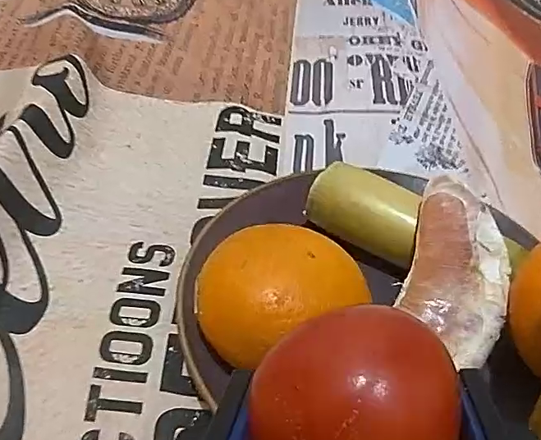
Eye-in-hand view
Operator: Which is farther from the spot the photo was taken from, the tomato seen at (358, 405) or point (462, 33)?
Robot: point (462, 33)
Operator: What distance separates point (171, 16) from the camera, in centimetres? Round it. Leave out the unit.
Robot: 39
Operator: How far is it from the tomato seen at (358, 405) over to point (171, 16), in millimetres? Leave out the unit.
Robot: 379
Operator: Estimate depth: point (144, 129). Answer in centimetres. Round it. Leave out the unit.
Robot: 31
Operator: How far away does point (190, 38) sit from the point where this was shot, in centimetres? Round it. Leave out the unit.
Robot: 38
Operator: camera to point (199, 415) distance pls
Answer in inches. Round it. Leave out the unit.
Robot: 7
